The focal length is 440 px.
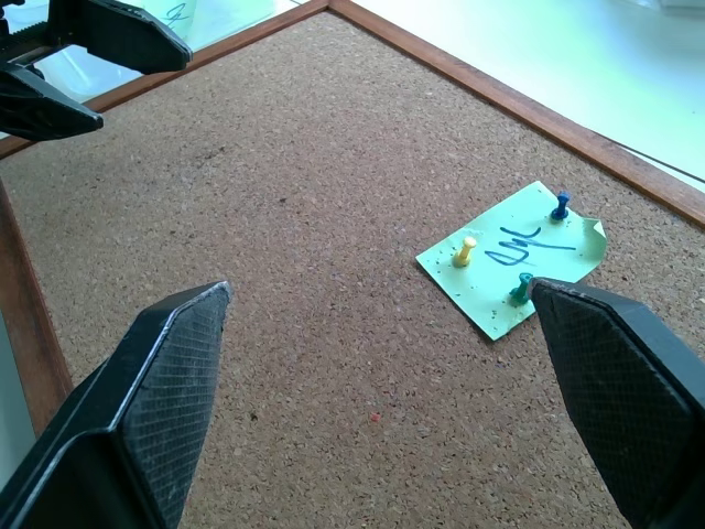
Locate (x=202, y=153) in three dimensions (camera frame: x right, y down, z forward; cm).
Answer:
(-8.8, -6.7, 26.3)

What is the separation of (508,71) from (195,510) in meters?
0.297

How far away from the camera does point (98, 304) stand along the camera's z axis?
209mm

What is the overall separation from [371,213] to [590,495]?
0.148 metres

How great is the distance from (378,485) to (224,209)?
15.7 centimetres

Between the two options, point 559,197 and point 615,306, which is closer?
point 615,306

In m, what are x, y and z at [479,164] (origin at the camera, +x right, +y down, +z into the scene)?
(0.072, -0.054, 0.233)

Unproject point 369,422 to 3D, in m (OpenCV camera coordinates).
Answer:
(0.009, 0.060, 0.163)

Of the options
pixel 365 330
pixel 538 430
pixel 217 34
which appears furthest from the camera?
pixel 217 34

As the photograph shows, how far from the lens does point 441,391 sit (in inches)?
6.57

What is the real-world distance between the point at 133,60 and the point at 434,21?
22.0cm

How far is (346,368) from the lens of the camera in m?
0.176

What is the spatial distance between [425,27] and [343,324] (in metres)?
0.255

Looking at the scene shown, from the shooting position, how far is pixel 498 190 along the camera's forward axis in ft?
0.726

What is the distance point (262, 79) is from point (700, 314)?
28.3 cm

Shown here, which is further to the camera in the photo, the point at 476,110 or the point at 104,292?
the point at 476,110

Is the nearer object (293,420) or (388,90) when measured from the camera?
(293,420)

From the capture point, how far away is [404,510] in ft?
0.476

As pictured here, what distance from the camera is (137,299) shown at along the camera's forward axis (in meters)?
0.208

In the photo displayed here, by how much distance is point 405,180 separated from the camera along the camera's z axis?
0.763 ft

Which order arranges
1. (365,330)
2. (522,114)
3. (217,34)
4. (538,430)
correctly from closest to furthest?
(538,430) < (365,330) < (522,114) < (217,34)

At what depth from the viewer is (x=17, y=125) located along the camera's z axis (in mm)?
190

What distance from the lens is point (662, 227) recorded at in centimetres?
19.8
